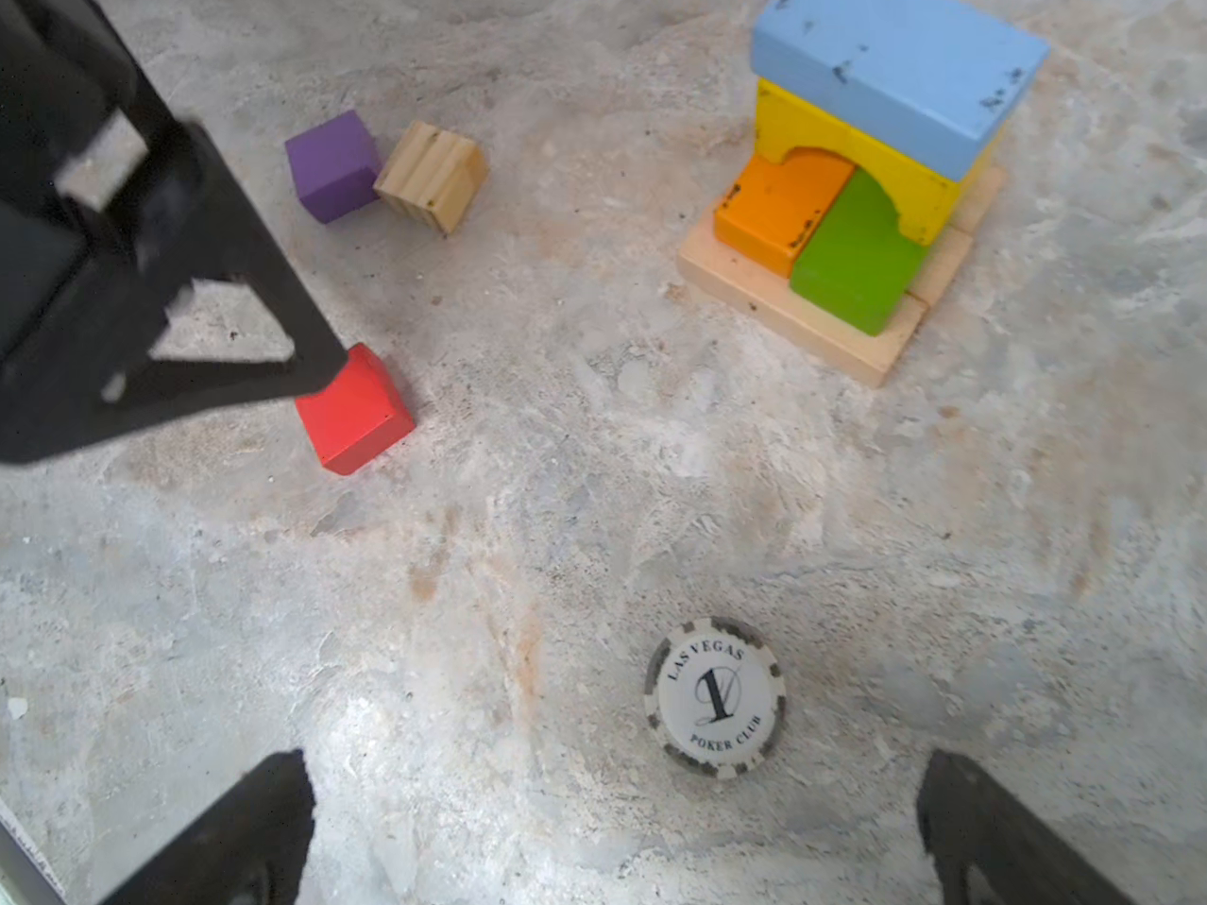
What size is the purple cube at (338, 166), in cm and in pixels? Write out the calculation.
Actual span ≈ 3.3 cm
Endpoints: (296, 186), (375, 149)
Apparent span = sqrt((375 - 296)^2 + (186 - 149)^2) = 87 px
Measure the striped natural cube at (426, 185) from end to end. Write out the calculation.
Actual span ≈ 3.3 cm
Endpoints: (409, 215), (457, 134)
Apparent span = sqrt((457 - 409)^2 + (215 - 134)^2) = 94 px
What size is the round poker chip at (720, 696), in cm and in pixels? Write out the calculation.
Actual span ≈ 3.9 cm
Endpoints: (650, 661), (780, 726)
Apparent span = sqrt((780 - 650)^2 + (726 - 661)^2) = 145 px
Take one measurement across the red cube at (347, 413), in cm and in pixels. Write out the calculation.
Actual span ≈ 3.1 cm
Endpoints: (311, 440), (391, 382)
Apparent span = sqrt((391 - 311)^2 + (440 - 382)^2) = 99 px
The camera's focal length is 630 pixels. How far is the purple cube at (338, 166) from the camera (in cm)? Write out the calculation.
Distance = focal length * actual span / apparent span = 630 * 3.3 / 87 = 23.9 cm
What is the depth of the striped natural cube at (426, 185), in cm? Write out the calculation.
Distance = focal length * actual span / apparent span = 630 * 3.3 / 94 = 22.1 cm
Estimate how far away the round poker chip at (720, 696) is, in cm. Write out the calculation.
Distance = focal length * actual span / apparent span = 630 * 3.9 / 145 = 16.9 cm
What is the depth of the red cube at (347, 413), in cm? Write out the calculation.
Distance = focal length * actual span / apparent span = 630 * 3.1 / 99 = 19.7 cm
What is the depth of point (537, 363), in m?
0.222
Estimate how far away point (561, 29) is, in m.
0.259
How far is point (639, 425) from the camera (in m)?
0.210
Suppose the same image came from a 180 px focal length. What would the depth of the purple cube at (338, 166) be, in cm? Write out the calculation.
Distance = focal length * actual span / apparent span = 180 * 3.3 / 87 = 6.8 cm
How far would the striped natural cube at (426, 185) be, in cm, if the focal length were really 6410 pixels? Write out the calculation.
Distance = focal length * actual span / apparent span = 6410 * 3.3 / 94 = 225.0 cm
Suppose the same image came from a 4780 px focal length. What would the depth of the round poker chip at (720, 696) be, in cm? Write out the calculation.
Distance = focal length * actual span / apparent span = 4780 * 3.9 / 145 = 128.6 cm
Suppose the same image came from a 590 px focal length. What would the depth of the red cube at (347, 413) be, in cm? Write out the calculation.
Distance = focal length * actual span / apparent span = 590 * 3.1 / 99 = 18.5 cm
